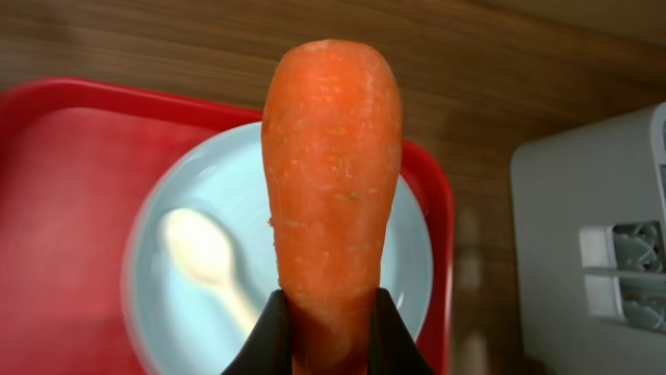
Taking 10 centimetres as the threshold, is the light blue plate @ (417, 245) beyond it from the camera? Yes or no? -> yes
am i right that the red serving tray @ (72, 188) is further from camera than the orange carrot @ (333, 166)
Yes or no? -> yes
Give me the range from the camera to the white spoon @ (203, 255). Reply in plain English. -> I'd estimate 20.1 centimetres.
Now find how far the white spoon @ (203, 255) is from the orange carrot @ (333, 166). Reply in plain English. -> It comes to 15.3 centimetres.
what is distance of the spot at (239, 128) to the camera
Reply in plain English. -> I'd say 21.7 centimetres.
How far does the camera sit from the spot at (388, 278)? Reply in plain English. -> Roughly 23.7 centimetres from the viewpoint.
